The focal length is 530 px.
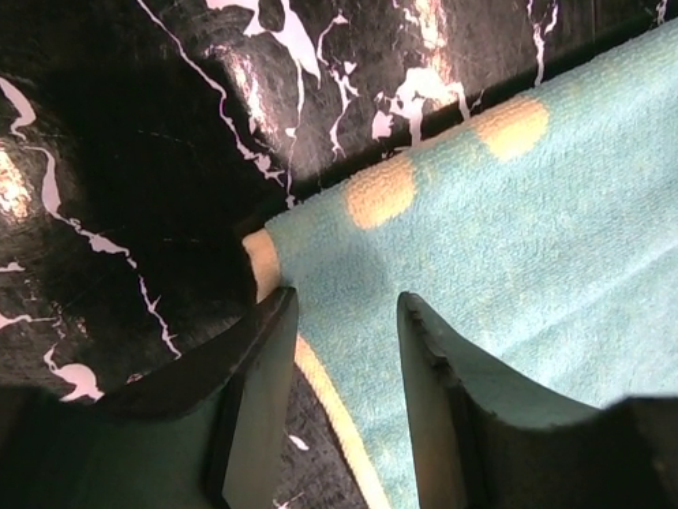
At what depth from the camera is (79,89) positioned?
114mm

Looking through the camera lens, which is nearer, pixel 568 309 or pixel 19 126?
pixel 19 126

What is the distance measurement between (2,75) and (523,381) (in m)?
0.116

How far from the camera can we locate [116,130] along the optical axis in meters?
0.120

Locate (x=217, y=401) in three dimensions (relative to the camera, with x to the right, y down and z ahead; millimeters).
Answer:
(-16, 20, 73)

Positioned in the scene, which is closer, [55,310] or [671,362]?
[55,310]

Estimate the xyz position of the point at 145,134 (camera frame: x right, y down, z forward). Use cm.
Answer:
(-4.5, -2.8, 12.3)

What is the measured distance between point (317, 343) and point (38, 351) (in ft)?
0.240

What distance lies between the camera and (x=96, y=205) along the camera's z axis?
12.5cm

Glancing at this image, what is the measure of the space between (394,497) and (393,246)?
4.21 inches

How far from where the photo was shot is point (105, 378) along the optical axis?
0.144 m

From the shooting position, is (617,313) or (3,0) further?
(617,313)

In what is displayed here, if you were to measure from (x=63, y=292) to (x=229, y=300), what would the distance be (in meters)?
0.041

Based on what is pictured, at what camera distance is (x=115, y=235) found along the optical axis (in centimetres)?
13.0

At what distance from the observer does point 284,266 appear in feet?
0.476

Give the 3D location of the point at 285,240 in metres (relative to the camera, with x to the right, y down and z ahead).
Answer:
(-0.014, -0.004, 0.143)

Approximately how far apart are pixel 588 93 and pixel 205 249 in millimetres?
122

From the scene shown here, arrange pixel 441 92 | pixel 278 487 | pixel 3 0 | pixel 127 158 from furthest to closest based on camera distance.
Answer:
pixel 278 487 > pixel 441 92 > pixel 127 158 > pixel 3 0

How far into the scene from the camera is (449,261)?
0.540 feet

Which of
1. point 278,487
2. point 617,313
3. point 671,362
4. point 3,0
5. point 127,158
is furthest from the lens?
point 671,362

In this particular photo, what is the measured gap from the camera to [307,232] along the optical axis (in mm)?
144

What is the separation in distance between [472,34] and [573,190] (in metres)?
0.063

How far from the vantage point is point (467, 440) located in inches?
2.51
